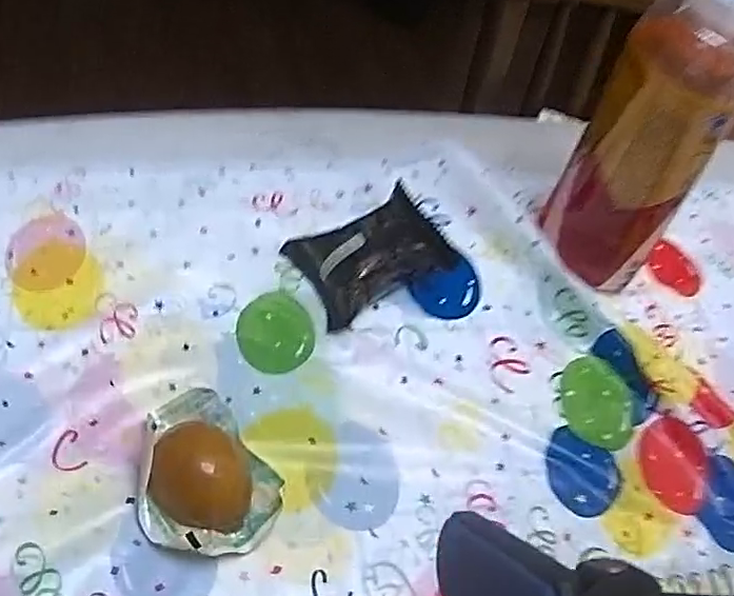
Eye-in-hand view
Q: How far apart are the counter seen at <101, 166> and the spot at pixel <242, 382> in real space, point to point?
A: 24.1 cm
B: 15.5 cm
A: B
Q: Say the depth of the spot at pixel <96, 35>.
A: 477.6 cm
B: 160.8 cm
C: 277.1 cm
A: B
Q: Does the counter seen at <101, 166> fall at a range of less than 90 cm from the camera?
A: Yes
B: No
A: A
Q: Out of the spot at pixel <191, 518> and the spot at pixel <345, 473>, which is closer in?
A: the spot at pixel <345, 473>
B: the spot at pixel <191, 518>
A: B
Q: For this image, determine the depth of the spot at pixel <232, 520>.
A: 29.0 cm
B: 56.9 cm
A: A
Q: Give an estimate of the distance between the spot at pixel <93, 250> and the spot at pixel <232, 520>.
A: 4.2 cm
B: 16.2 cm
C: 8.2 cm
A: B
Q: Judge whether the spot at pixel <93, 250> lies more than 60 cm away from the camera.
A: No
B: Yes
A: A
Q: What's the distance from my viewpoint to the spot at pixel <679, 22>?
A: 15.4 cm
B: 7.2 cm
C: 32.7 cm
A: C
